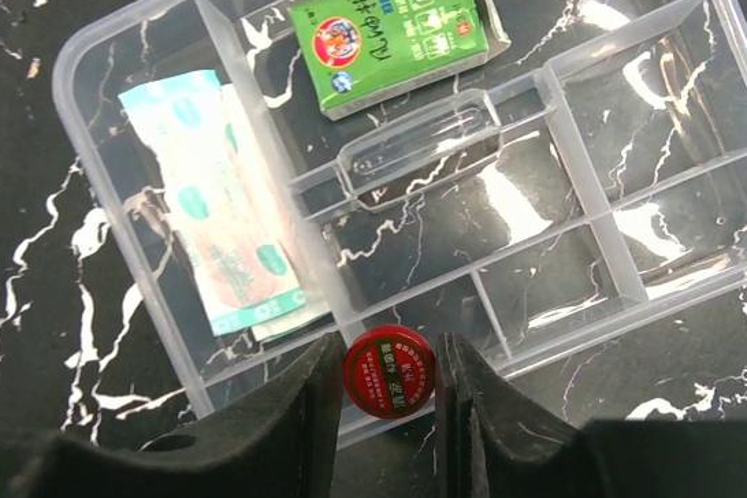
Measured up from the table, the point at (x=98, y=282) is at 0.000 metres.
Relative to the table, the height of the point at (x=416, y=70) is 0.020 metres.
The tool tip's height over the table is 0.045 metres.
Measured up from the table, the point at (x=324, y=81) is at 0.021 metres.
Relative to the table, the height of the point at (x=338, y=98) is 0.019 metres.
